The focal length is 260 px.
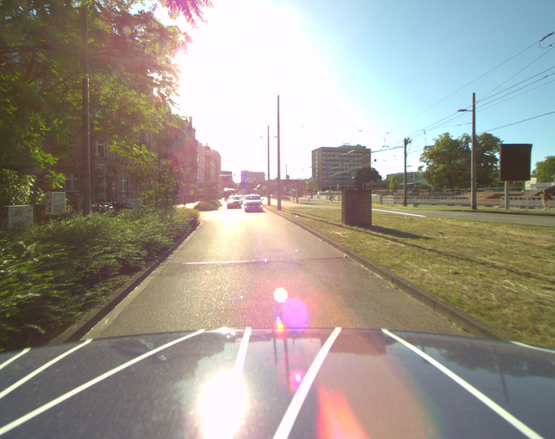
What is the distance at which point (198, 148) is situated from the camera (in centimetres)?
7471

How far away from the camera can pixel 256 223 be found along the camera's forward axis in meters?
14.3

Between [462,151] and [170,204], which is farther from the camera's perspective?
[462,151]

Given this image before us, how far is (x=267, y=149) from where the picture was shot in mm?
31901

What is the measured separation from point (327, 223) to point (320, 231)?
347 cm

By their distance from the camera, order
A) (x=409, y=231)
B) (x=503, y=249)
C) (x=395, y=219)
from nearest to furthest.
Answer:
(x=503, y=249) → (x=409, y=231) → (x=395, y=219)

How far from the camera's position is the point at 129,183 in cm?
3167

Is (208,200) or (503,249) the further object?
(208,200)

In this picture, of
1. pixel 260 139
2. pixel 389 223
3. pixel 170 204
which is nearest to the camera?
pixel 170 204

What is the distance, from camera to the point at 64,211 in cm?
1200

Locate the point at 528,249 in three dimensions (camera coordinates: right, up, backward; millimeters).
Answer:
(7166, -802, -8685)

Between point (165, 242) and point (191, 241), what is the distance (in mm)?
2315

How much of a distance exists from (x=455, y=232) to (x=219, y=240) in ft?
32.9

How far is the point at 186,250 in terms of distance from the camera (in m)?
7.92

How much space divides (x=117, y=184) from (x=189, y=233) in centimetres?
2424

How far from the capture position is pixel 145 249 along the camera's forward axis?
5.83m

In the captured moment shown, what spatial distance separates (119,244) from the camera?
16.2 ft

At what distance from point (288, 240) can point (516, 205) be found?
116 feet

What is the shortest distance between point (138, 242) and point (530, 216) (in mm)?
26152

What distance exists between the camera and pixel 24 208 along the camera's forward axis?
10.2 metres

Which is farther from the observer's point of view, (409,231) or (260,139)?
(260,139)

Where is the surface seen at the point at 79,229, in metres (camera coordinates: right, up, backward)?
(-3.85, -0.21, -4.76)

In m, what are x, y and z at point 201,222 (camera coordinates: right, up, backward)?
(-4.62, -0.16, -15.53)
